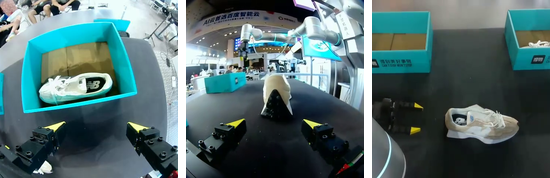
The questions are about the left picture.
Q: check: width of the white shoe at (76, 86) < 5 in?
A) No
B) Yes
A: B
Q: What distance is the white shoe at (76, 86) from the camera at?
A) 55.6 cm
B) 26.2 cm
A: B
